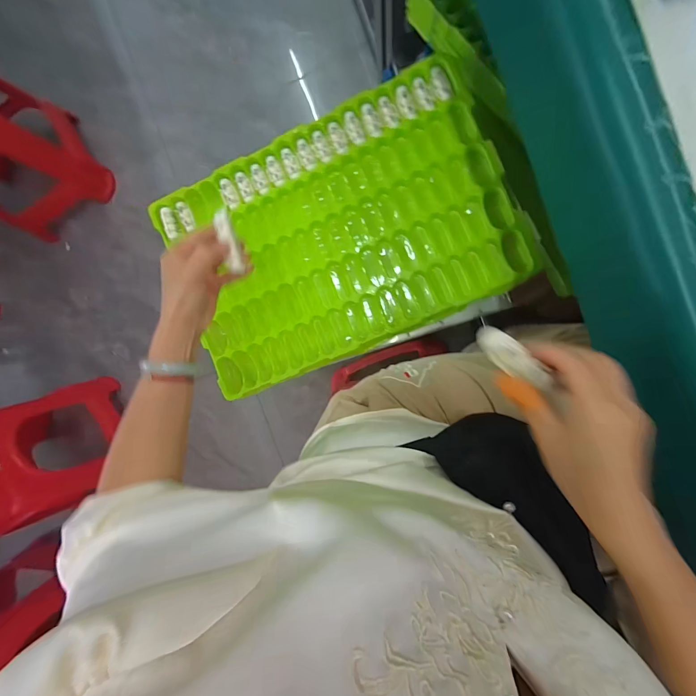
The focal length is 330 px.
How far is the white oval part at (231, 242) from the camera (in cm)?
35.3
